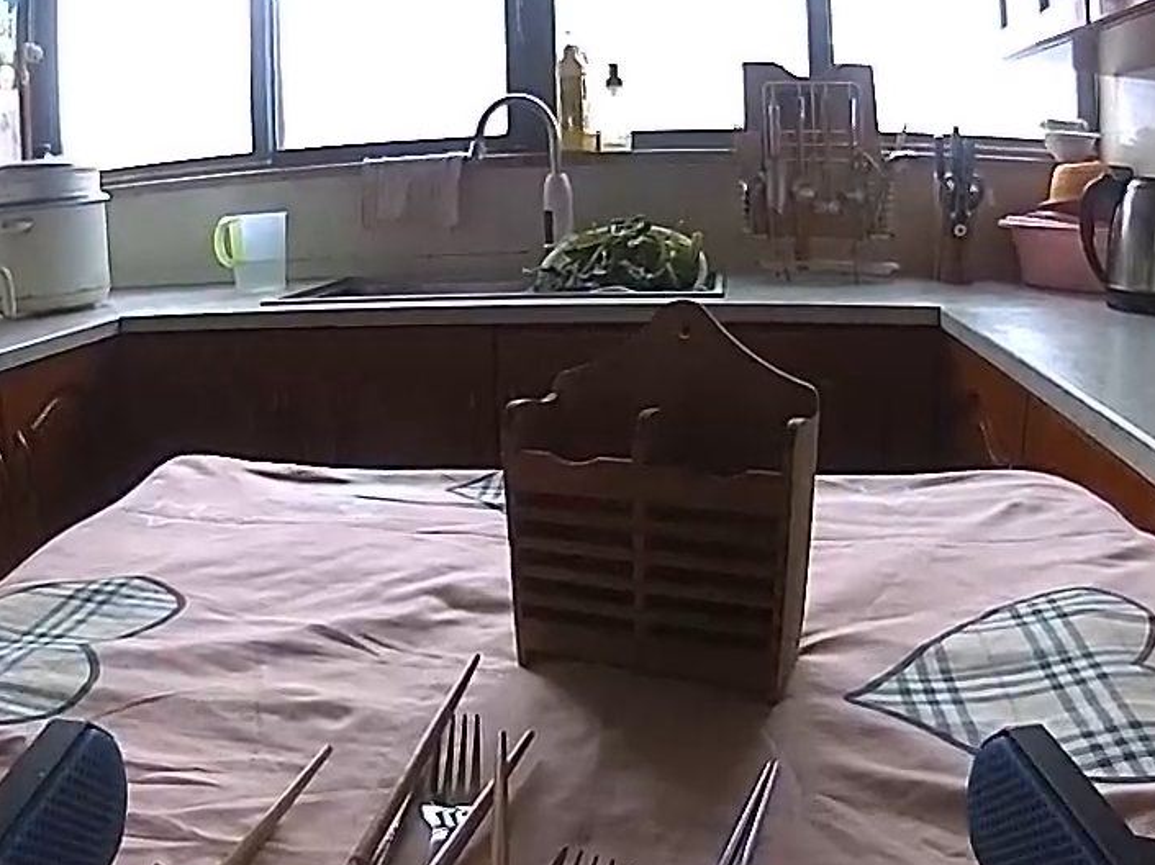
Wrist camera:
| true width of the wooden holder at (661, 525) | 15.3 cm |
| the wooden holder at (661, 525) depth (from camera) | 48.4 cm |
